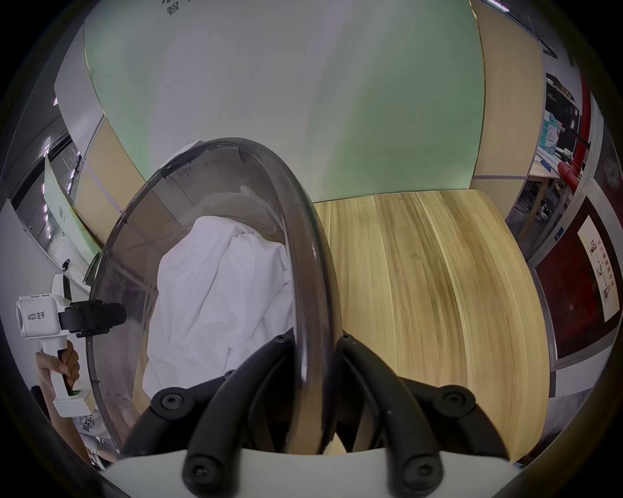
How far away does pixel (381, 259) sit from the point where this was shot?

16 inches

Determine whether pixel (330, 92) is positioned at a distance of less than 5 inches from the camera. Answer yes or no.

no

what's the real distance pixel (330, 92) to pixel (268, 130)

7 inches

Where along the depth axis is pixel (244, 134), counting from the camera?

16 inches

